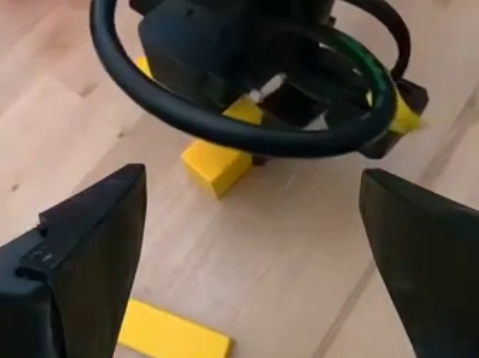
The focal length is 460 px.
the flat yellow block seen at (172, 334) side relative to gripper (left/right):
left
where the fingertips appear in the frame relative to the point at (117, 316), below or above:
above
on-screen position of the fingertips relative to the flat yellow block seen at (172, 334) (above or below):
above
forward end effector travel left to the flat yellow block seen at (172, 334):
0.103 m
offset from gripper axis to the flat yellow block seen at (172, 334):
0.032 m to the left and 0.150 m down
